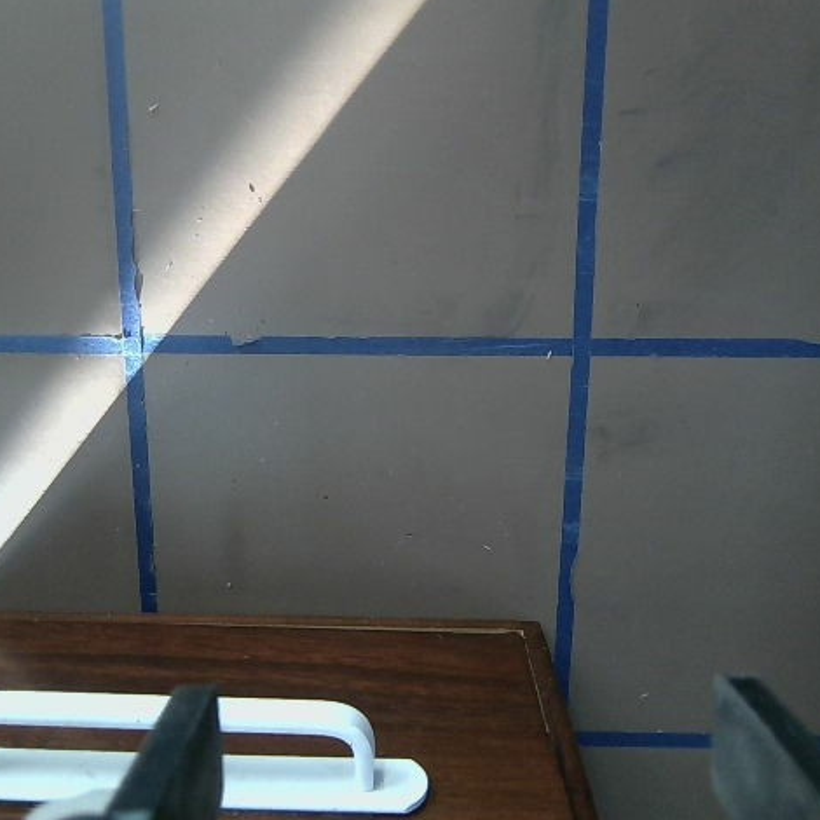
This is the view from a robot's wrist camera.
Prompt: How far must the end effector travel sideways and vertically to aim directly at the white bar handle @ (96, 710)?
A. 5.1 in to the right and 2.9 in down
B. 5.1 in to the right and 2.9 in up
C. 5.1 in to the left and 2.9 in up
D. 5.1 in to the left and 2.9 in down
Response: D. 5.1 in to the left and 2.9 in down

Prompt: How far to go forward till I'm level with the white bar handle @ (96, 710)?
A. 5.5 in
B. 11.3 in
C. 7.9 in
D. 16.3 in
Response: A. 5.5 in

